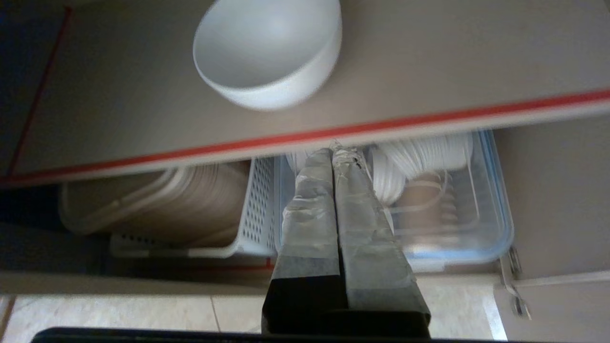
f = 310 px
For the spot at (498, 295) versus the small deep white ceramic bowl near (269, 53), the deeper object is the spot at (498, 295).
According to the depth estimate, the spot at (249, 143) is 270 millimetres from the camera.
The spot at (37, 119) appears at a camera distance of 364 millimetres.
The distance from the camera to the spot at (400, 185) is 449 millimetres.
